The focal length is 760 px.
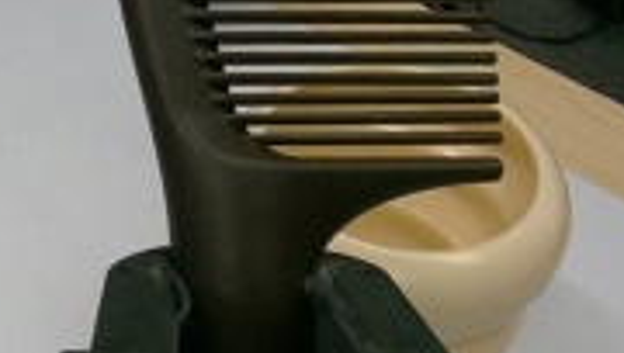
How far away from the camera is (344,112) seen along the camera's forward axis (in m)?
0.086

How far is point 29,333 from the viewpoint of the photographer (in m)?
0.273

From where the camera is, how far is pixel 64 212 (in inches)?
12.60

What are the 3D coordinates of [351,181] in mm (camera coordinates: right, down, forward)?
(4, 1, 83)

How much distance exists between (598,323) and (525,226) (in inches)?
5.01

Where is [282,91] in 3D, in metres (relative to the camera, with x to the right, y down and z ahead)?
(-0.003, -0.009, 0.084)

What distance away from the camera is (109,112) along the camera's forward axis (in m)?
0.371

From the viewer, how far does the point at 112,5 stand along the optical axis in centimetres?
43.9

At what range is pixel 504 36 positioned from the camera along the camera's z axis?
1.638m

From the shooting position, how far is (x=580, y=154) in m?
0.423

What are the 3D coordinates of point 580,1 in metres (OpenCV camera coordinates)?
(0.551, -0.360, 1.760)

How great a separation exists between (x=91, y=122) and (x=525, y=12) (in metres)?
1.478

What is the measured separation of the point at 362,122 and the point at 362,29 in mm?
10

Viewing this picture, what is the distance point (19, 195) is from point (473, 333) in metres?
0.209

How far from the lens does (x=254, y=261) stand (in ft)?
0.264

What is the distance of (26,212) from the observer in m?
0.317
